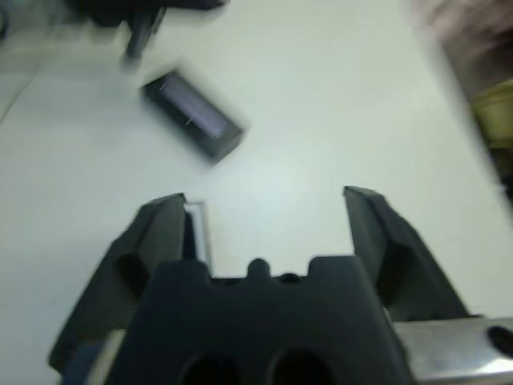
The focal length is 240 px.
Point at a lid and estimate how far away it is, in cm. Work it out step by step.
Pixel: (192, 117)
Opposite edges: (179, 127), (207, 99)
Span in pixels = sqrt((207 - 179)**2 + (127 - 99)**2) = 40 px
True span ~ 4.7 cm
Depth = focal length * true span / span in pixels = 240 * 4.7 / 40 = 28.2 cm
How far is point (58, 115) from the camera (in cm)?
23.7
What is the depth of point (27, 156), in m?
0.216
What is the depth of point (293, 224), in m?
0.282
